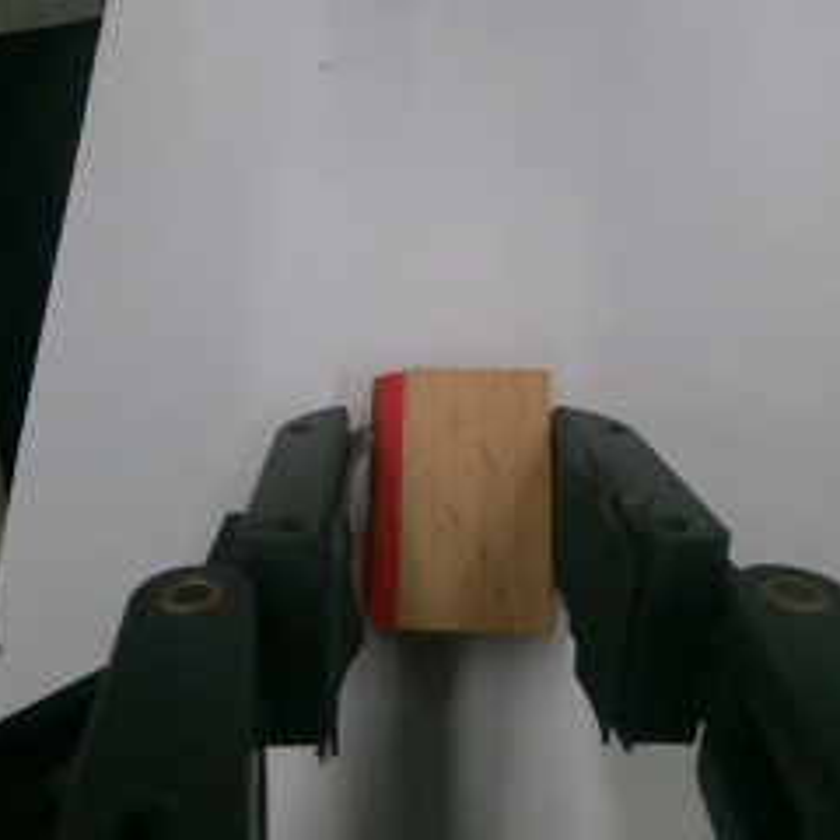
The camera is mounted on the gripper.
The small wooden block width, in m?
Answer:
about 0.02 meters
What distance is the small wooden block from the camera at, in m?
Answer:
about 0.09 meters
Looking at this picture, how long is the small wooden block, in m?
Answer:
about 0.03 meters
